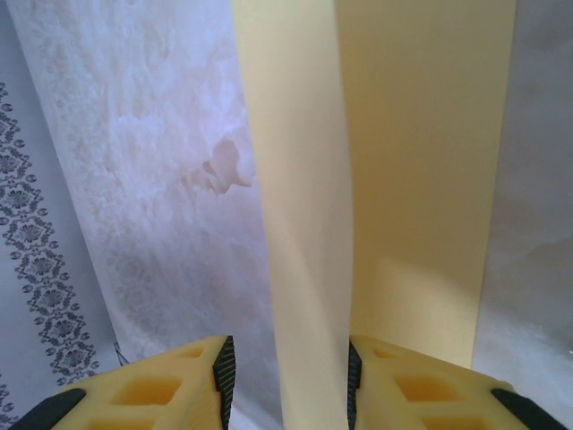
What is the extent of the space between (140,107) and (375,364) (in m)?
0.243

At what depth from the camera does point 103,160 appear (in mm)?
366

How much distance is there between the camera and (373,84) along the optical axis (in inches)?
4.21

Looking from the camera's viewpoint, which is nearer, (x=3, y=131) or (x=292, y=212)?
(x=292, y=212)

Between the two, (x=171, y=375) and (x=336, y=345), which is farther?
(x=336, y=345)

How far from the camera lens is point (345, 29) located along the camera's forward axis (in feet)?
0.358

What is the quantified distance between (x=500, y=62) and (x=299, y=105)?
6.9 cm

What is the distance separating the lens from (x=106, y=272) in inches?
20.75

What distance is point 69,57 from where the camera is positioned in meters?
0.356

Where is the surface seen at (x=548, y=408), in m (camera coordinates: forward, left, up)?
(0.095, -0.071, -0.051)

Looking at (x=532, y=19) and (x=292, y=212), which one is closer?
(x=532, y=19)

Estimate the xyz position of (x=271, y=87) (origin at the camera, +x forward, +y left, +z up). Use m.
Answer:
(0.142, 0.006, 0.053)

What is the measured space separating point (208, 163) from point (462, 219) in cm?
14.0

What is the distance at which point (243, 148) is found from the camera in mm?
168

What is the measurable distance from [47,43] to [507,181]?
20.08 inches

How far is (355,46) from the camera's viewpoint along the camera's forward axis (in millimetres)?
108

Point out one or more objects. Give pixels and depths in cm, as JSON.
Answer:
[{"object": "paper", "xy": [304, 224], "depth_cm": 15.0}]

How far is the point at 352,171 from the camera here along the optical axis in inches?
4.83
